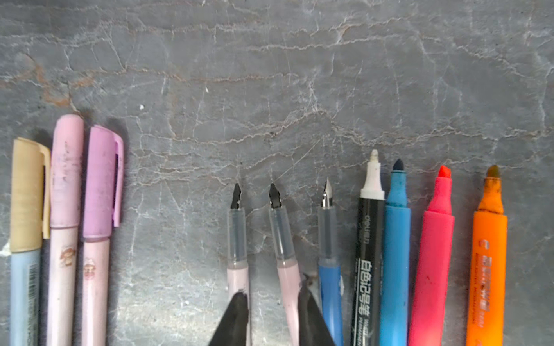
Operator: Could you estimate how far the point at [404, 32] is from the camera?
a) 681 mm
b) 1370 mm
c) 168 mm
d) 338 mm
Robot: c
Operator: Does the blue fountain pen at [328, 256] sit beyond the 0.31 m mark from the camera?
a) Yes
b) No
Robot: b
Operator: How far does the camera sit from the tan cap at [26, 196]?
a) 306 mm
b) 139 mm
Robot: b
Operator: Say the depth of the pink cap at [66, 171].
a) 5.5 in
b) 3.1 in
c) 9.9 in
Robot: a
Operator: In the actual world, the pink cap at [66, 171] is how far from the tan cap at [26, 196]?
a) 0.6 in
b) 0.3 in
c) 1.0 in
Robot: c
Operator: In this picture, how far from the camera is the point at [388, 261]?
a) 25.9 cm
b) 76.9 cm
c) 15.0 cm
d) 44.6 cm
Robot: c
